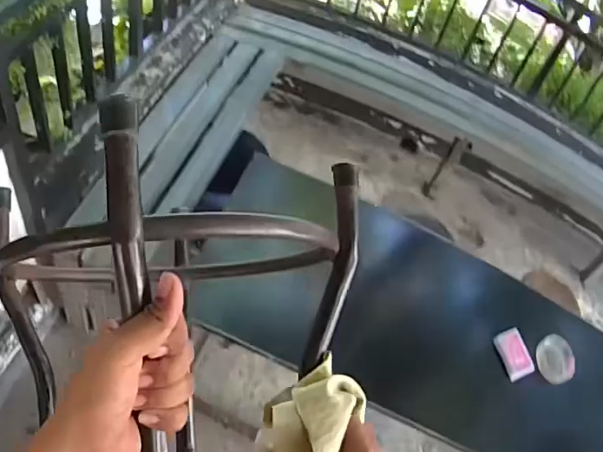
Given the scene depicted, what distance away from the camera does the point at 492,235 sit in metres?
2.236

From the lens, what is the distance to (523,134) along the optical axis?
2146 millimetres

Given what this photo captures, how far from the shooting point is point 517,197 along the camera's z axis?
2420 millimetres

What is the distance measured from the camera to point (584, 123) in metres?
2.091

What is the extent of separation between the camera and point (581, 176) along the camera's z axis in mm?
2123

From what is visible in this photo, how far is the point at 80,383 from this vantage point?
30.0 cm
